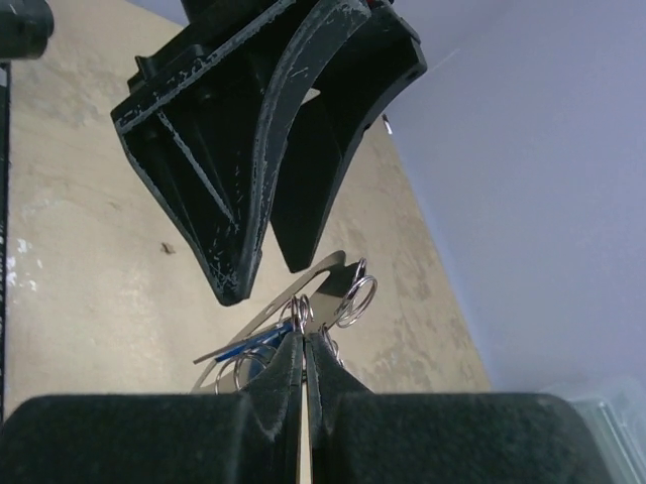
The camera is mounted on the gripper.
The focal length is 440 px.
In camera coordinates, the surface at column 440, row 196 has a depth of 90.6 cm.
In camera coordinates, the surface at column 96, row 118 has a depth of 47.7 cm.
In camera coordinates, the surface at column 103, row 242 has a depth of 41.5 cm.
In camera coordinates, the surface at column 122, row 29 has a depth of 57.3 cm.
